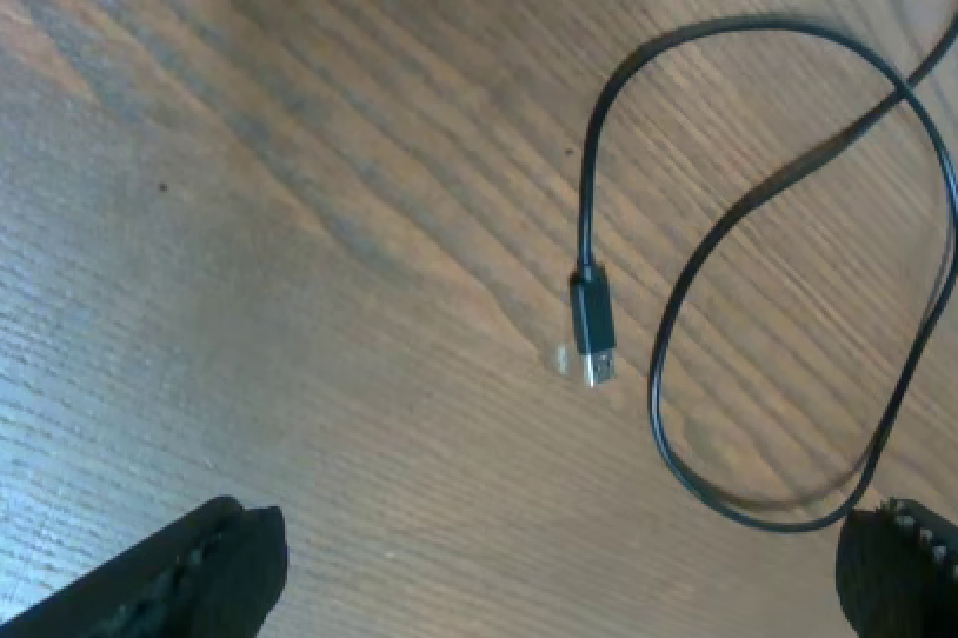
Is the fingertip distance to the small plug located at (589,281) shorter than 450 millimetres? (yes/no)

yes

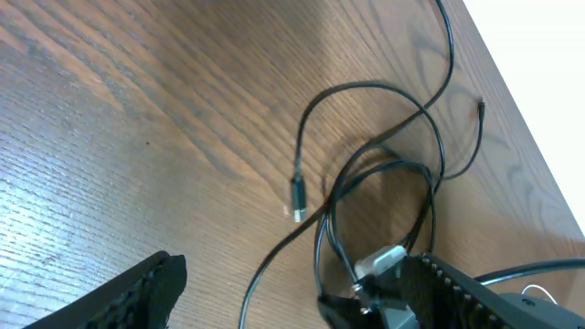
Is the fingertip distance to the small plug located at (297,183) shorter than 100 millimetres? (yes/no)

no

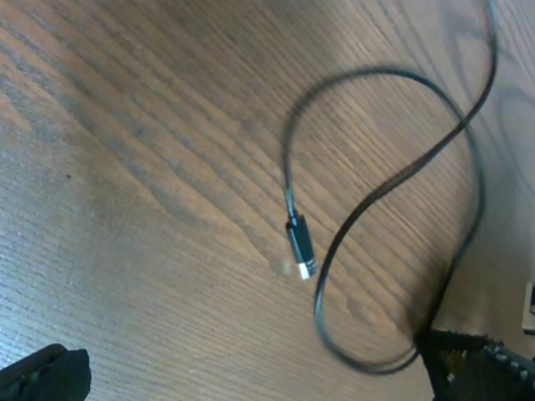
Is the fingertip distance to the small plug located at (297,232) shorter than 100 millimetres? (yes/no)

no

